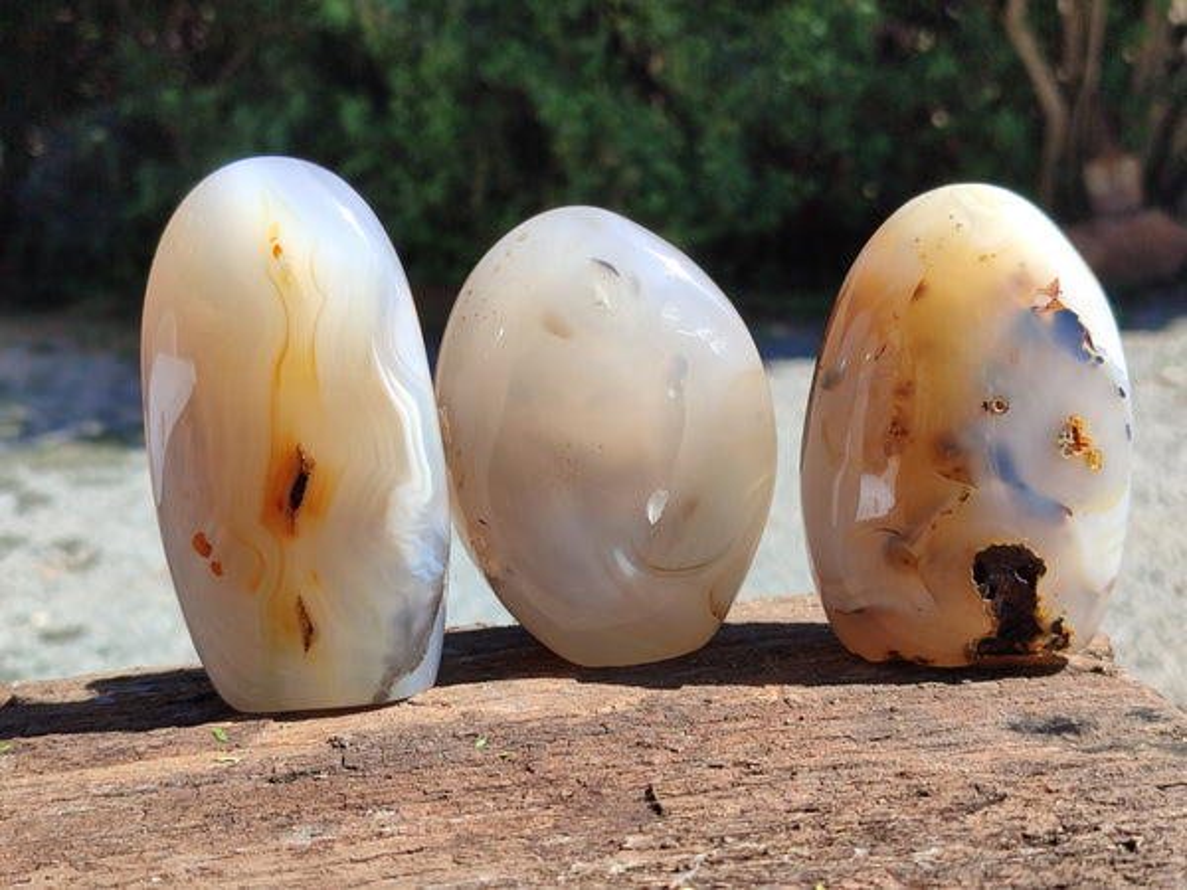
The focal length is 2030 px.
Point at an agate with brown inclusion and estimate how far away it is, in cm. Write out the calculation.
Position in the image: (968, 440)
Edge pixels: (960, 661), (976, 186)
Size in pixels = sqrt((976 - 960)^2 + (661 - 186)^2) = 475 px
Real size ≈ 9.9 cm
Distance = focal length * real size / size in pixels = 2030 * 9.9 / 475 = 42.3 cm
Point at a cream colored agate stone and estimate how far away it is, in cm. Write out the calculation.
Position in the image: (295, 444)
Edge pixels: (256, 159), (331, 705)
Size in pixels = sqrt((331 - 256)^2 + (705 - 159)^2) = 551 px
Real size ≈ 11.1 cm
Distance = focal length * real size / size in pixels = 2030 * 11.1 / 551 = 40.9 cm
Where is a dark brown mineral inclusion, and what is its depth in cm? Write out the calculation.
Position in the image: (1009, 596)
Edge pixels: (1005, 544), (1013, 653)
Size in pixels = sqrt((1013 - 1005)^2 + (653 - 544)^2) = 109 px
Real size ≈ 2.3 cm
Distance = focal length * real size / size in pixels = 2030 * 2.3 / 109 = 42.8 cm
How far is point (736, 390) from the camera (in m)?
0.432
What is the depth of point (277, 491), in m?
0.408
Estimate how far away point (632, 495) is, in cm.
42.6
